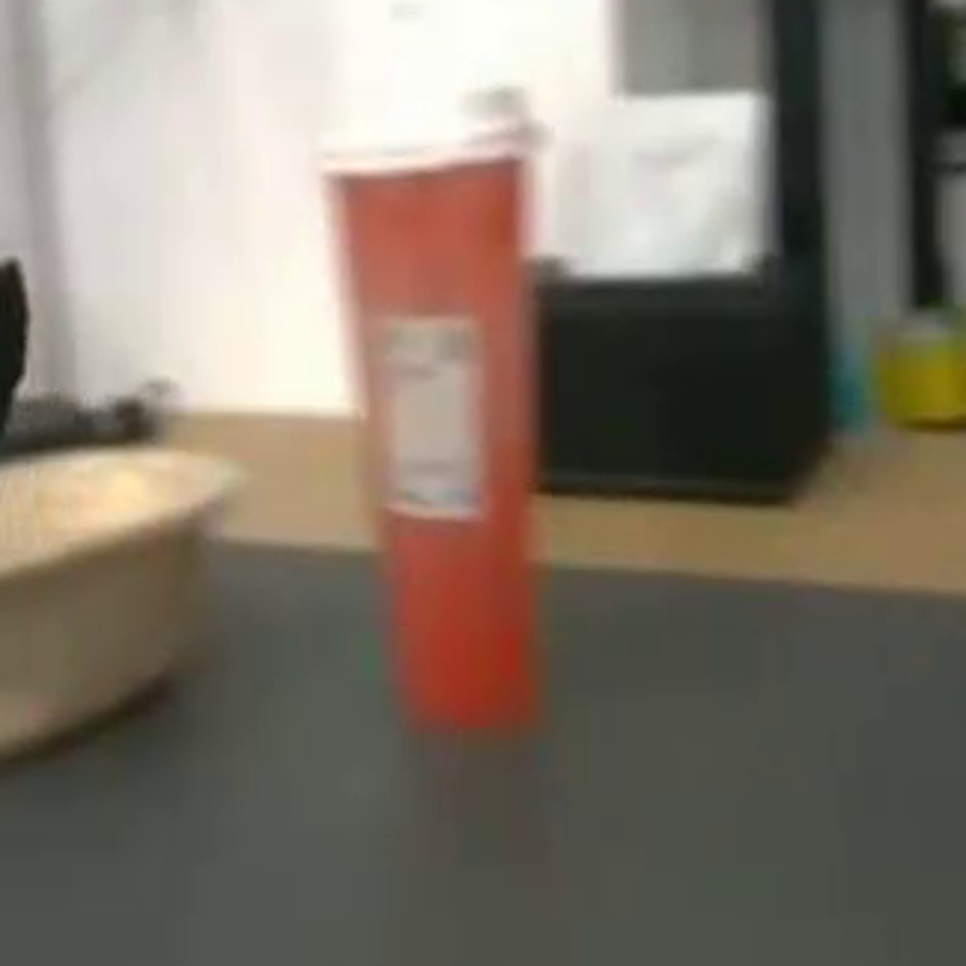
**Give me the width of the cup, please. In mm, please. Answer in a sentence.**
I'd estimate 66 millimetres.

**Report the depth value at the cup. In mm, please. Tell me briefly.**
Estimated at 540 millimetres.

